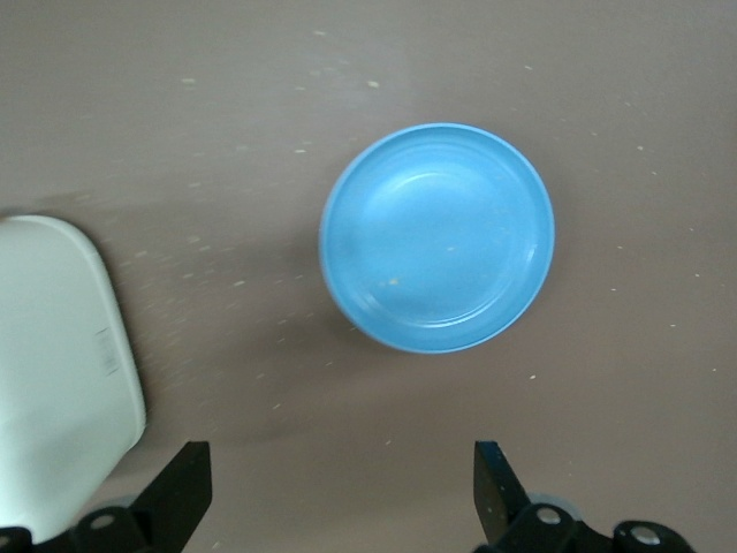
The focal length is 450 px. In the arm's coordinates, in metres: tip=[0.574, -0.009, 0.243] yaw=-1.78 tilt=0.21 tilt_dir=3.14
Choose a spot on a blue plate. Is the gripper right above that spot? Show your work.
Blue plate: pixel (439, 227)
Spot straight below the gripper: (348, 273)
Offset right in the picture: about 0.081 m
Offset up in the picture: about 0.038 m
Picture right, in the arm's axes = (cos(yaw), sin(yaw)) = (cos(-1.78), sin(-1.78)) = (-0.208, -0.978)
Picture up, in the arm's axes = (-sin(yaw), cos(yaw)) = (0.978, -0.208)
Move = offset right * picture right + offset up * picture up = 0.081 * (-0.208, -0.978) + 0.038 * (0.978, -0.208) = (0.020, -0.087) m
Goal = tip + move = (0.574, -0.009) + (0.020, -0.087) = (0.594, -0.096) m
Distance to move = sqrt(0.020^2 + (-0.087)^2) = 0.089 m
Lined up (within 0.02 m)? 0.089 >= 0.02, so no
